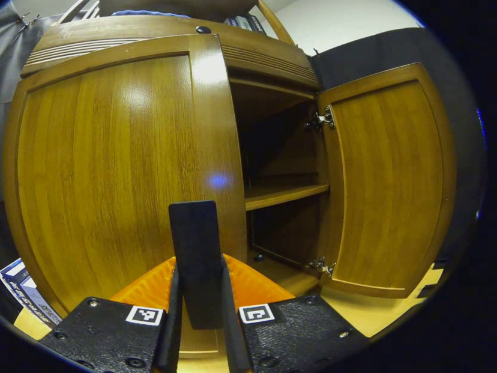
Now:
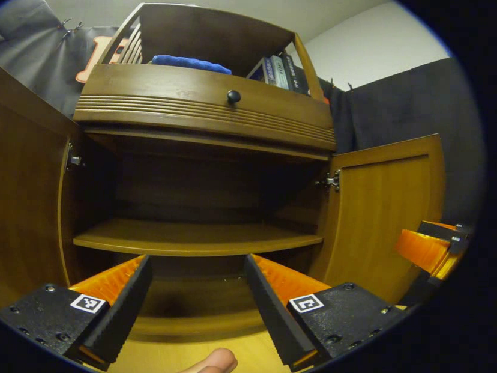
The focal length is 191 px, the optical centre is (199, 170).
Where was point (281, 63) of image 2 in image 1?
[246, 22]
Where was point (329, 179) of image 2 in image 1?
[321, 117]
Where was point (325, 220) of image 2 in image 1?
[327, 164]
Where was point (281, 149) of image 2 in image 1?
[264, 84]
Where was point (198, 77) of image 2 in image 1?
[162, 20]
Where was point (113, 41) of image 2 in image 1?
[71, 8]
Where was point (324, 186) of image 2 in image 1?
[315, 127]
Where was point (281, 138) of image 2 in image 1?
[262, 71]
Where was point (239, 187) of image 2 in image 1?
hidden
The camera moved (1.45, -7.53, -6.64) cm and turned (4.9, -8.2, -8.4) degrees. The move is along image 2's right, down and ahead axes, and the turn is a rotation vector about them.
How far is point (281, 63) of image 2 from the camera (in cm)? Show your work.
In image 1: (246, 22)
Lens distortion: too large to triangulate
Depth by eye ≈ 51.7 cm
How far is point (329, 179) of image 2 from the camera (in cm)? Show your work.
In image 1: (321, 117)
Lens distortion: too large to triangulate
Depth by eye ≈ 34.8 cm
